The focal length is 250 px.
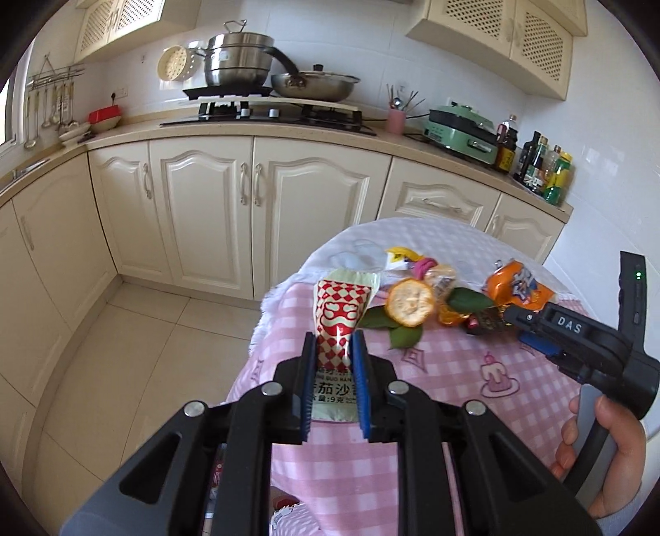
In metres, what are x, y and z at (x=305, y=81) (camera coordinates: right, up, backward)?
(-0.090, 0.631, -0.645)

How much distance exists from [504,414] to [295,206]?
0.753 m

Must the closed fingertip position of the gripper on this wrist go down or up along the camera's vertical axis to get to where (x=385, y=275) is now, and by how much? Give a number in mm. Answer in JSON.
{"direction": "up", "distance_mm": 35}

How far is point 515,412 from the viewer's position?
0.160 meters

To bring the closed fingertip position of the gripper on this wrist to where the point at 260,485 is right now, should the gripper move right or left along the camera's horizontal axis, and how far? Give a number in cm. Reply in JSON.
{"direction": "left", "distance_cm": 1.7}

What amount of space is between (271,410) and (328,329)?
0.193 feet

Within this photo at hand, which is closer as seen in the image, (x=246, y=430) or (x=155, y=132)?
(x=246, y=430)

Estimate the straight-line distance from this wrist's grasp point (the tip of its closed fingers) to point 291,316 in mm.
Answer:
94

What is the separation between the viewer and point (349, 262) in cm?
28.9

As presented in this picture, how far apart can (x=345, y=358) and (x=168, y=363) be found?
1.004 meters

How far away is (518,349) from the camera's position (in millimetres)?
222

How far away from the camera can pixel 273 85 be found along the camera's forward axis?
705 millimetres

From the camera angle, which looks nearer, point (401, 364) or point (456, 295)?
point (401, 364)

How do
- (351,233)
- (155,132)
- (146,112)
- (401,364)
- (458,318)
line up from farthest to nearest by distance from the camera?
(146,112) > (155,132) > (351,233) > (458,318) > (401,364)

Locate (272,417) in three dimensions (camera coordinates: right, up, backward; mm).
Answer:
(-19, -45, -70)

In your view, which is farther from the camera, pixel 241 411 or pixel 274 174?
pixel 274 174

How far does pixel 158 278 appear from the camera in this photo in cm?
100.1

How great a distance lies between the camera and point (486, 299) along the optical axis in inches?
9.04

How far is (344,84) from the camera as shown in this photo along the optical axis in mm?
721

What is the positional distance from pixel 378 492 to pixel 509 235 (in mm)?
976

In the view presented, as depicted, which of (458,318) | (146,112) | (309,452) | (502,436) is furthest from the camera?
(146,112)

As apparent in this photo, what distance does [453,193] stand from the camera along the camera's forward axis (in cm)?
71.7

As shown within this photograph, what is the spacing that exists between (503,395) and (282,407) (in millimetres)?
211

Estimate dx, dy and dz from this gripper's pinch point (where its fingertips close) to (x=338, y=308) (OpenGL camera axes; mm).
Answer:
(3, 18, -2)

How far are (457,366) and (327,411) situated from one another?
14.7 centimetres

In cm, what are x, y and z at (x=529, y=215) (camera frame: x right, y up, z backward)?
(74.3, 22.6, -72.8)

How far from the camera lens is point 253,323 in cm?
105.9
